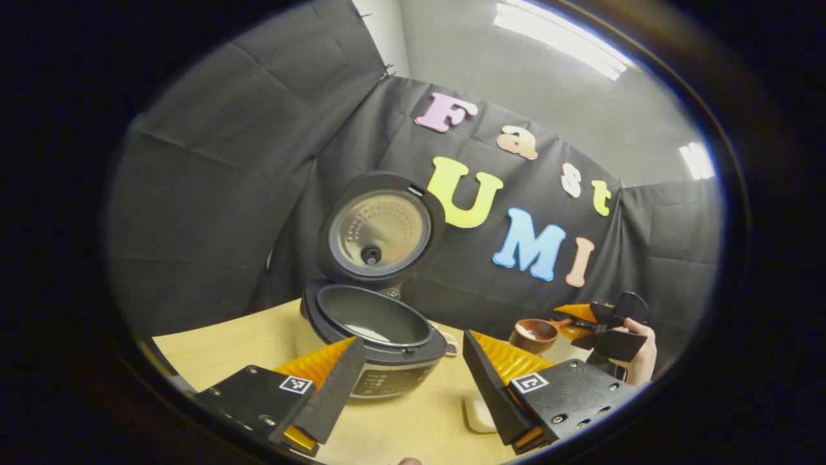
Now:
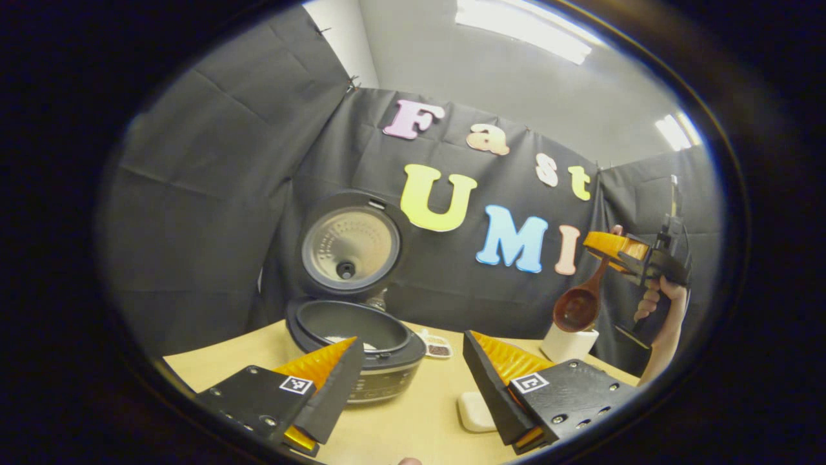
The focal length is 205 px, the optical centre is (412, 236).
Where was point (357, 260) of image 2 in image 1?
[384, 246]
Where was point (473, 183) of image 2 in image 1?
[500, 184]
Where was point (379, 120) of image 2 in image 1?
[411, 109]
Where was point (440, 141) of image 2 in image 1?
[470, 137]
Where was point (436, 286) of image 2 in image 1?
[449, 282]
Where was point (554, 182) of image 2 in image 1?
[576, 193]
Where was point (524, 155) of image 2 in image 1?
[552, 162]
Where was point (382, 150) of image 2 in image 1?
[412, 140]
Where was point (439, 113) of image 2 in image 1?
[472, 110]
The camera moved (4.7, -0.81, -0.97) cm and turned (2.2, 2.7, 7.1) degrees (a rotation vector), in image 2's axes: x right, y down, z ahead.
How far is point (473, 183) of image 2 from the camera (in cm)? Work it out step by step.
In image 1: (500, 184)
Lens distortion: too large to triangulate
Depth by eye ≈ 99.3 cm
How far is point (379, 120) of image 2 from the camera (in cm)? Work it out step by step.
In image 1: (411, 109)
Lens distortion: too large to triangulate
Depth by eye ≈ 101.5 cm
